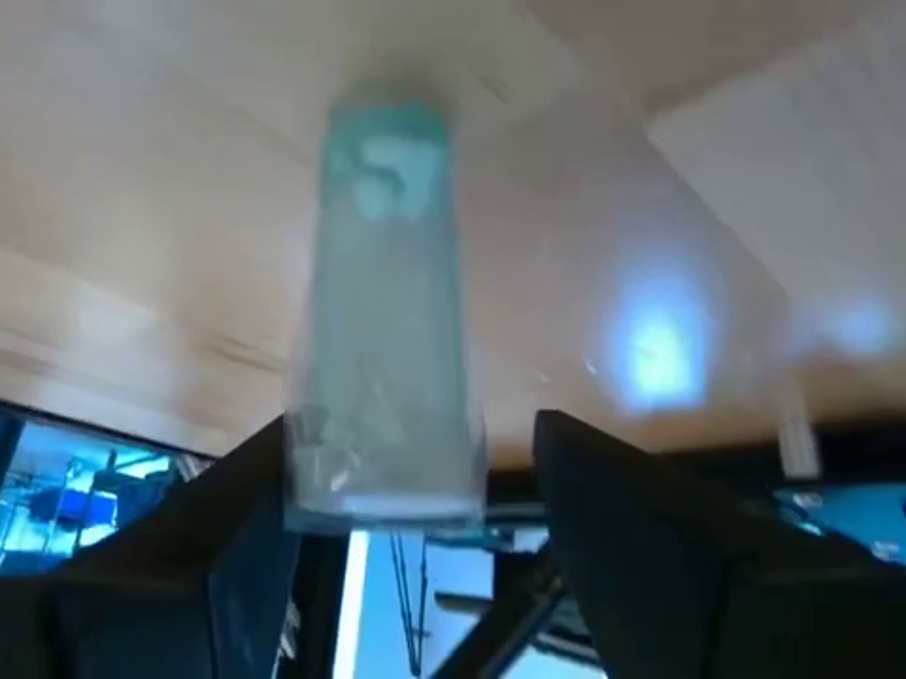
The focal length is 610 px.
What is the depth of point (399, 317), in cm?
9.4
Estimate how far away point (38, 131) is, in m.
0.122
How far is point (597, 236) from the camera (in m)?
0.125
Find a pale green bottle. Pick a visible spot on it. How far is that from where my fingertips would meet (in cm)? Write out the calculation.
Where the fingertips would meet: at (431, 439), depth ≈ 10.9 cm
Pale green bottle: at (385, 300), depth ≈ 9.5 cm
Ahead = object depth - fingertip depth = 9.5 - 10.9 = -1.4 cm
Right of the fingertips ≈ -0.8 cm
Down from the fingertips ≈ -2.4 cm
Distance = sqrt(ahead^2 + right^2 + down^2) = sqrt((-1.4)^2 + (-0.8)^2 + (-2.4)^2) = 2.9 cm
